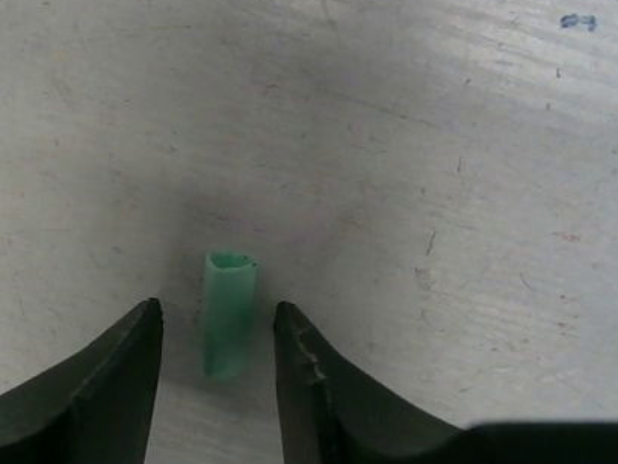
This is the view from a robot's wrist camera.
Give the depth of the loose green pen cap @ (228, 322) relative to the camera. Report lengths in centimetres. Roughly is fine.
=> ~14 cm
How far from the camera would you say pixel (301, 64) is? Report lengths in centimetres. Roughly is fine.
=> ~13 cm
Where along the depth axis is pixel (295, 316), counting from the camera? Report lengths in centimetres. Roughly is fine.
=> ~14 cm
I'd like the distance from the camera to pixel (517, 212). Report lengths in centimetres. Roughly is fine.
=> ~14 cm
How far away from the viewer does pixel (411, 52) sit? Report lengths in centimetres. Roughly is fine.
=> ~13 cm
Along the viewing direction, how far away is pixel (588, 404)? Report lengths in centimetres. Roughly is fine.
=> ~15 cm
